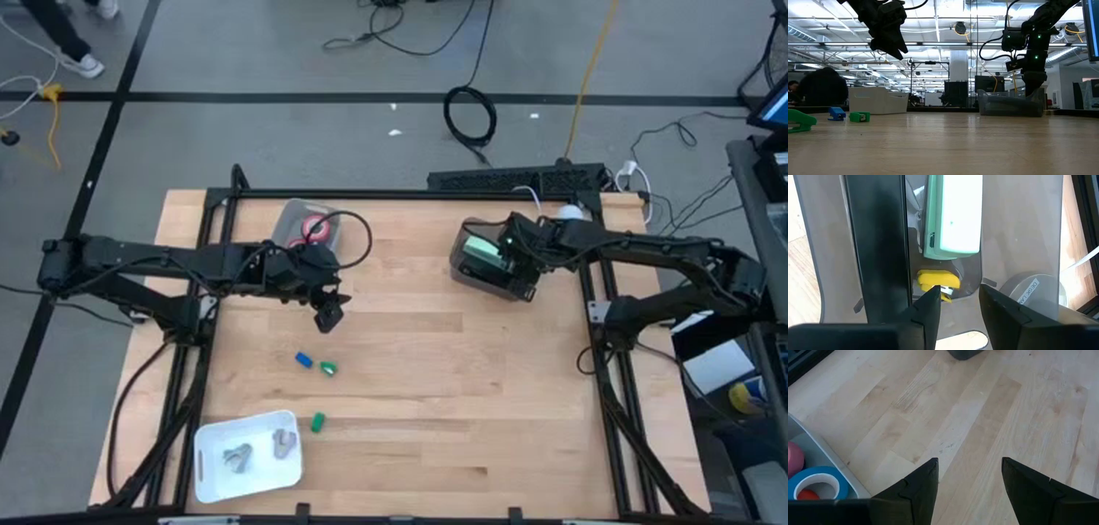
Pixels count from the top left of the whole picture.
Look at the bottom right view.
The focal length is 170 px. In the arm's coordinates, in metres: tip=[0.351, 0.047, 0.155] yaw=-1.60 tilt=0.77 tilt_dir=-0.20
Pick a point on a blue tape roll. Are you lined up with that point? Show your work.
Blue tape roll: at (816, 485)
Going straight down, the gripper lands at: (944, 488)
Offset right in the image ≈ -0.174 m
Offset up in the image ≈ 0.000 m
Image right, in the arm's axes = (cos(yaw), sin(yaw)) = (cos(-1.60), sin(-1.60)) = (-0.029, -1.000)
Image up, in the arm's axes = (-sin(yaw), cos(yaw)) = (1.000, -0.029)
Move = offset right × image right + offset up × image up = -0.174 × (-0.029, -1.000) + 0.000 × (1.000, -0.029) = (0.005, 0.174) m
Goal = tip + move = (0.351, 0.047) + (0.005, 0.174) = (0.356, 0.221) m
Length of the move = √(0.005² + 0.174²) = 0.174 m
Lined up (within 0.02 m)? 0.174 ≥ 0.02, so no
